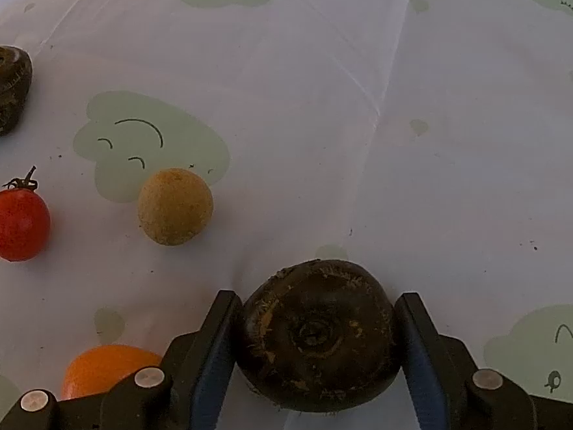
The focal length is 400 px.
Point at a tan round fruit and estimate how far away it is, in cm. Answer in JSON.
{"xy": [175, 206], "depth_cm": 11.4}
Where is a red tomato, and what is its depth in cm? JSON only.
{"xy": [17, 224], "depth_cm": 10.6}
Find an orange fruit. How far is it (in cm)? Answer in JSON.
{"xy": [105, 367], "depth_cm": 9.0}
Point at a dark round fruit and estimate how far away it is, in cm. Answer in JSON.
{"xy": [318, 334], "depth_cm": 9.9}
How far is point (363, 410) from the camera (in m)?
0.110
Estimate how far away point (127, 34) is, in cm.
15.9
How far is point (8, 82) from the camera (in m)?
0.128
